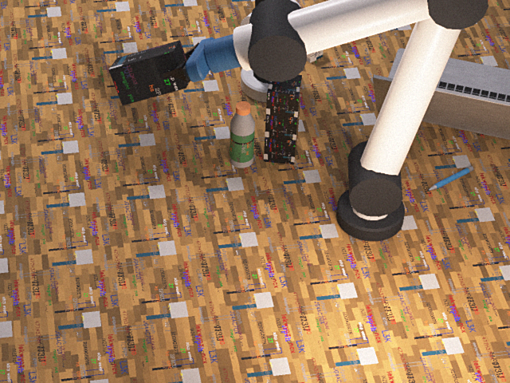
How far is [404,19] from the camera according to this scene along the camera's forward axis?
7.676ft

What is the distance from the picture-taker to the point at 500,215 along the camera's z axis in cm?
275.0

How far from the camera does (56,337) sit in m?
2.477

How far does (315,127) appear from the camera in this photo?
2.931m

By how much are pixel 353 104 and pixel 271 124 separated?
29.4 centimetres

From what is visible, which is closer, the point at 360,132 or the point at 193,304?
the point at 193,304

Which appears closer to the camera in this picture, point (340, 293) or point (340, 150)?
point (340, 293)

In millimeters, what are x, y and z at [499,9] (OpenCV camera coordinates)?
(591, -439, 3270)

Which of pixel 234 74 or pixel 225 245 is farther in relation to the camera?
pixel 234 74

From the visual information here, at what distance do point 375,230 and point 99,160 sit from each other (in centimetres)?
60.5

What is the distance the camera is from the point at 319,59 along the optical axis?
3105mm

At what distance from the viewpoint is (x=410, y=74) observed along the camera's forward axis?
243.4 cm

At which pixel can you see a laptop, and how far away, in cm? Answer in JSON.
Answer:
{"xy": [461, 104], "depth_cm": 278.1}

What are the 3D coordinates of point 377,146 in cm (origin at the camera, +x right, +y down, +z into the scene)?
(23.2, -8.5, 255.9)

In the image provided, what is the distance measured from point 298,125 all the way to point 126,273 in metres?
0.513

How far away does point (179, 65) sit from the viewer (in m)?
2.424

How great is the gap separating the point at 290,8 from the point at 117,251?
60.1cm

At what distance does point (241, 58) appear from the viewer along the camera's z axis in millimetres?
2400
